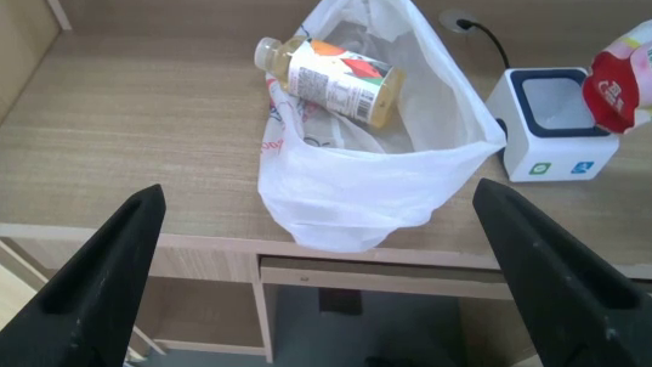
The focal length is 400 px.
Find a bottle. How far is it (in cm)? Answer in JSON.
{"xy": [330, 77], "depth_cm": 42.4}
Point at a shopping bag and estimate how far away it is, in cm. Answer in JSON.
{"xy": [379, 169], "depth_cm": 28.9}
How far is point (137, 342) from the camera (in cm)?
88.1
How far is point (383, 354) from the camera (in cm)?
97.2
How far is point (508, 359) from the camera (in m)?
0.799
